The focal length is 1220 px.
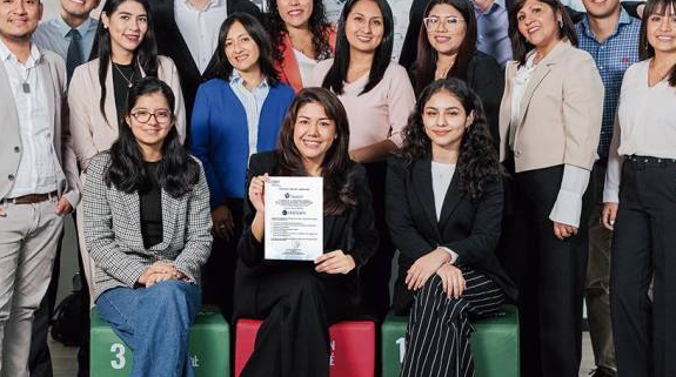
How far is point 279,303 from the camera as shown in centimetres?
361

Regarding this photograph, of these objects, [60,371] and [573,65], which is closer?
[573,65]

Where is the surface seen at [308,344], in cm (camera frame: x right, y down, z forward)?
(-9, 46, 356)

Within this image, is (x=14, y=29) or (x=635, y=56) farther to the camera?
(x=635, y=56)

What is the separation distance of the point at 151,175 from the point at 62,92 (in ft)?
1.82

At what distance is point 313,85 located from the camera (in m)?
4.48

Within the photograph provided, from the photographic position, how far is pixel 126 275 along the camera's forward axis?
367 cm

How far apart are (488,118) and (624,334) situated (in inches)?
33.8

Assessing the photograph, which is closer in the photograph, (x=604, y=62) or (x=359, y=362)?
(x=359, y=362)

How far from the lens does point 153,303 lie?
11.6 feet

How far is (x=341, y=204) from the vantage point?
147 inches

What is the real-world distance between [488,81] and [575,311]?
0.84 metres

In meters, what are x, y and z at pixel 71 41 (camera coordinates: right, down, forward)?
(-1.04, -0.57, 4.74)

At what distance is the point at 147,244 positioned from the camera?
3.78 metres

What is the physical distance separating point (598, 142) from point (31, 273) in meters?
2.03

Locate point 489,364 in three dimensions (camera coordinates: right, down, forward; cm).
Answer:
(47, 54, 375)

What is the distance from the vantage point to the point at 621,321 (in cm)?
410

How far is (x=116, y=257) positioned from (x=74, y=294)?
2104 mm

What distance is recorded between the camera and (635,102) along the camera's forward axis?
160 inches

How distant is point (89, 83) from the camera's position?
4.15 meters

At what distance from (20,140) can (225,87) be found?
0.75m
